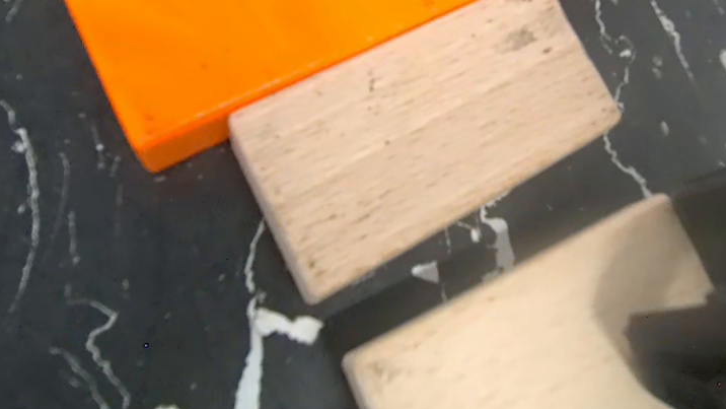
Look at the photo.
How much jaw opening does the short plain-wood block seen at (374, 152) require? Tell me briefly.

Just about 2.8 cm.

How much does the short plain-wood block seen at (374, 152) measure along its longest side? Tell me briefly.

I'd put the short plain-wood block seen at (374, 152) at 5.5 cm.

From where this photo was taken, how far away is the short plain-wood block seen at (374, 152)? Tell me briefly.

10.2 cm.

